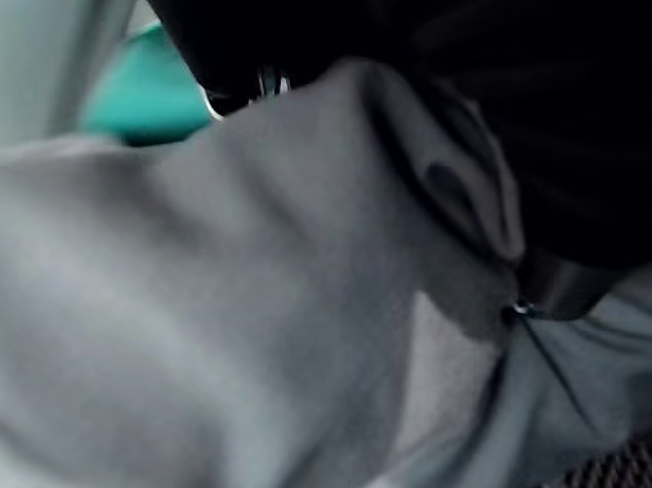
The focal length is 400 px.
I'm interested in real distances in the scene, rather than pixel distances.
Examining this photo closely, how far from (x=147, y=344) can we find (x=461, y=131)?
0.240 feet

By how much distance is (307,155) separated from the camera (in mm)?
80

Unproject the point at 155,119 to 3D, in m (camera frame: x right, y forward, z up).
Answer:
(-0.058, 0.144, 0.043)

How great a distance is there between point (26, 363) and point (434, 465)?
0.092m

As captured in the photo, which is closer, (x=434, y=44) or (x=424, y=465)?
(x=434, y=44)

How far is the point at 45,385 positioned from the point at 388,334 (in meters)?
0.066

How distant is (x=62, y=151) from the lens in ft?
0.303

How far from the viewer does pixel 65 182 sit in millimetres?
87

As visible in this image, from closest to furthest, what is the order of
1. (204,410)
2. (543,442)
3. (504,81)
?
(504,81) → (204,410) → (543,442)

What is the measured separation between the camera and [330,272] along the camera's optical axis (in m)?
0.080

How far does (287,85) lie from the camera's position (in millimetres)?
94

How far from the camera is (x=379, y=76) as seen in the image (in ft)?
0.265

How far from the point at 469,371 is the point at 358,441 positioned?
29mm

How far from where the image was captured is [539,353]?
96 millimetres

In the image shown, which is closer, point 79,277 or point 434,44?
point 434,44

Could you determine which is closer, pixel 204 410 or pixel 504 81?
pixel 504 81

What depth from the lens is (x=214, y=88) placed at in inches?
3.81

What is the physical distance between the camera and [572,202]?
6.2 cm

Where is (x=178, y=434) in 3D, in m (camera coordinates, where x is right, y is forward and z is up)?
(-0.028, 0.079, -0.037)

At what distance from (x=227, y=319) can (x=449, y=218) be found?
0.050 m

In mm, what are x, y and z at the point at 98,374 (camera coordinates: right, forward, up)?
(-43, 80, -25)

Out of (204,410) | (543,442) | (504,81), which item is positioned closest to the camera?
(504,81)

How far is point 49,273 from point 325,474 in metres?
0.071
